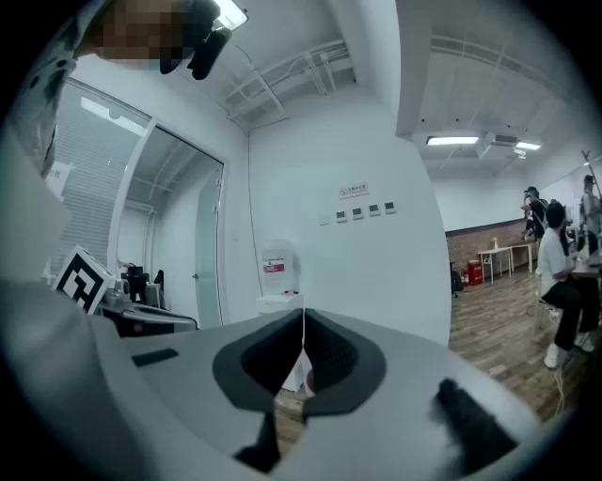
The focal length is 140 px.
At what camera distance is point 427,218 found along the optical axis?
887 mm

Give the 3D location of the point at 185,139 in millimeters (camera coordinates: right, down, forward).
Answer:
(-1346, -1160, 1143)

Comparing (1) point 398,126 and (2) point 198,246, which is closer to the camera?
(1) point 398,126

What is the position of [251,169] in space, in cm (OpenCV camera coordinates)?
(-68.0, -93.7, 170.2)

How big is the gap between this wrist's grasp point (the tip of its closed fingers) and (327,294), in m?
1.12

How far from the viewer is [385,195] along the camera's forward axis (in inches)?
40.91

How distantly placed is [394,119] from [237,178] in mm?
1943

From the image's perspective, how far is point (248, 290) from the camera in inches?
56.57

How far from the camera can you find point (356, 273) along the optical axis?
41.82 inches

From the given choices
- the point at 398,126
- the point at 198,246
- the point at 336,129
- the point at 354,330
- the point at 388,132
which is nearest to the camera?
the point at 354,330

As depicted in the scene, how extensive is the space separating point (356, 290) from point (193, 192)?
250.7 centimetres

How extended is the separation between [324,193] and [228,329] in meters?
1.31

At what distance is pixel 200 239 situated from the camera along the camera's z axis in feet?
4.96

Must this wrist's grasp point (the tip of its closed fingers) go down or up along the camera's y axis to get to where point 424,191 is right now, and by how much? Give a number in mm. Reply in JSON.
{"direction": "up", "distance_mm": 452}

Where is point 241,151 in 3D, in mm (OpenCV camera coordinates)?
(-889, -1277, 1755)

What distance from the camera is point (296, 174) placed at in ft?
4.62

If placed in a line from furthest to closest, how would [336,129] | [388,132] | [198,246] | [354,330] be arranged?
[198,246] > [336,129] > [388,132] > [354,330]

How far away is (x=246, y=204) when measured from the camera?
161.4 cm

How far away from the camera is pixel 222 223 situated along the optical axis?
1.42 m

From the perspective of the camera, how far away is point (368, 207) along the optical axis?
1.09m

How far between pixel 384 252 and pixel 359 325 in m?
1.09

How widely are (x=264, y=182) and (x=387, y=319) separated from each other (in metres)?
1.81

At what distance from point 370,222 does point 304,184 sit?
722 mm

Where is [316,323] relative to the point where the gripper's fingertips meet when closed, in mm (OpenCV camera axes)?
(16, 3, -19)

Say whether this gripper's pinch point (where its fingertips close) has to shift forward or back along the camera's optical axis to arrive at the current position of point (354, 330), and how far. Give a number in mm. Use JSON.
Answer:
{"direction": "back", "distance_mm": 35}

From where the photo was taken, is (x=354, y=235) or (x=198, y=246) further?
(x=198, y=246)

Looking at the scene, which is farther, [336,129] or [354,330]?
[336,129]
